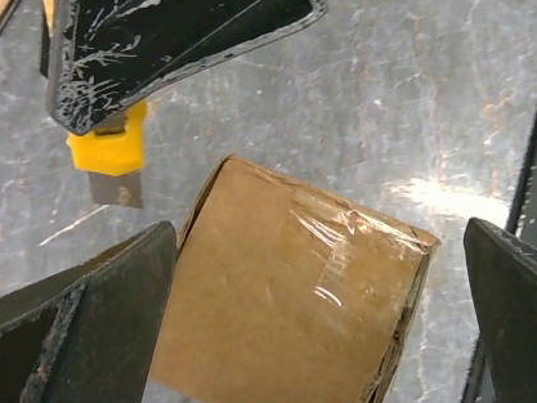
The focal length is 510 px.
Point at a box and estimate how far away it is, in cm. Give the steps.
Pixel: (298, 282)
Opposite edges: (178, 265), (400, 352)
Apparent span = √((400 − 178)² + (352 − 265)²) = 238 px
Actual span ≈ 6.9 cm
Depth = focal length × actual span / apparent span = 510 × 6.9 / 238 = 14.8 cm
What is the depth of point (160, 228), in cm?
13.9
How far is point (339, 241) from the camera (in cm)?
15.1
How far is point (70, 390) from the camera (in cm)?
8.9
